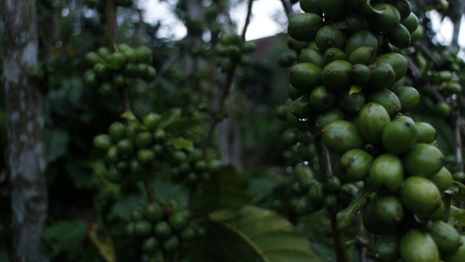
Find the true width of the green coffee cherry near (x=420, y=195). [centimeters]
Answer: Close to 1.4 cm.
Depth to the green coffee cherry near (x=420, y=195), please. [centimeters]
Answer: Roughly 23.1 cm from the viewpoint.
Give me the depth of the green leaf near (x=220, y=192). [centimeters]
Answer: Roughly 45.9 cm from the viewpoint.
